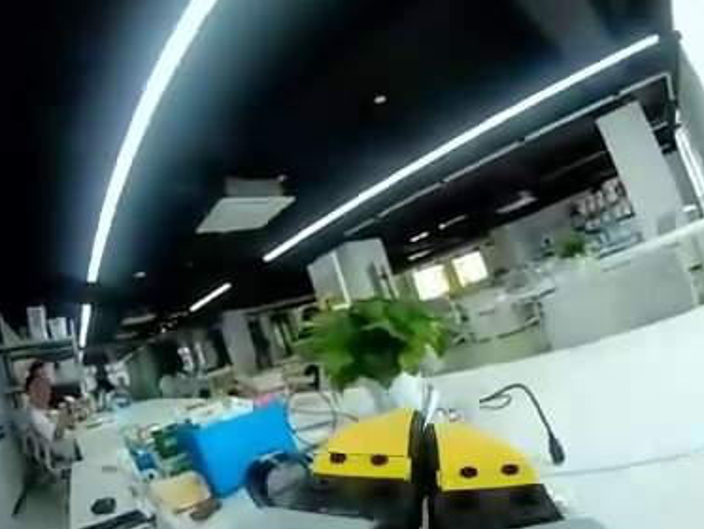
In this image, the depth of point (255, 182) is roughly 4.06 m.
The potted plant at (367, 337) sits 0.91 m from the camera.
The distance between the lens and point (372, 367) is 0.92 m.
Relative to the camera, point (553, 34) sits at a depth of 2.58 m.
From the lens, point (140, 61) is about 2.09 m away.
